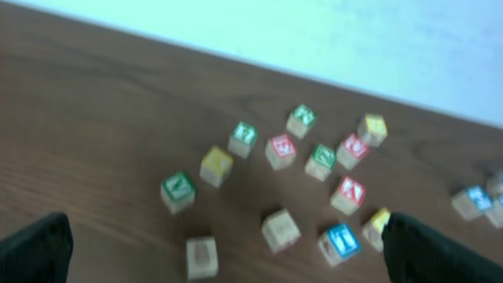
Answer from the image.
width across the fish-picture cube at (471, 201) ... 0.04 meters
width across the pineapple-picture cube at (244, 135) ... 0.03 meters
